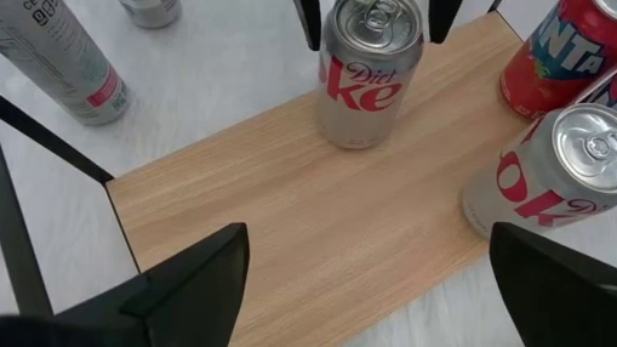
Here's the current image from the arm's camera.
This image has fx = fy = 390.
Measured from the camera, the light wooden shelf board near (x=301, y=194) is 31.6 cm away.
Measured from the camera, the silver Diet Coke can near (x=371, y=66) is 23.5 cm away.
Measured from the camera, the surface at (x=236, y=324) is 28.1 cm away.
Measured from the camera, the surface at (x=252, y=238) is 30.3 cm away.
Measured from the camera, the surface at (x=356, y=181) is 32.0 cm away.
